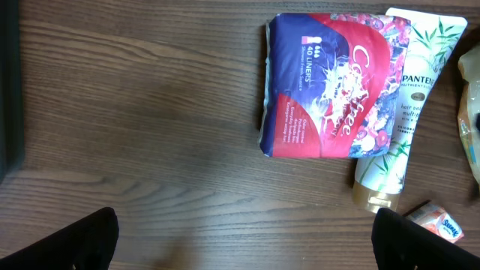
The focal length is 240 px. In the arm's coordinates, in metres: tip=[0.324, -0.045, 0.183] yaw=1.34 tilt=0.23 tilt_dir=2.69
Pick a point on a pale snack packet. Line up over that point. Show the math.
Pale snack packet: pixel (430, 217)
Going straight down, the gripper lands at: (231, 126)
Gap right in the picture ~ 0.248 m
Gap up in the picture ~ -0.112 m
Picture right, in the arm's axes = (cos(yaw), sin(yaw)) = (cos(1.34), sin(1.34)) = (0.229, 0.973)
Picture up, in the arm's axes = (-sin(yaw), cos(yaw)) = (-0.973, 0.229)
Move = gap right * picture right + gap up * picture up = 0.248 * (0.229, 0.973) + (-0.112) * (-0.973, 0.229) = (0.166, 0.216) m
New position = tip + move = (0.324, -0.045) + (0.166, 0.216) = (0.490, 0.171) m
Distance to move = sqrt(0.166**2 + 0.216**2) = 0.272 m
Lined up already (within 0.02 m)? 0.272 >= 0.02, so no
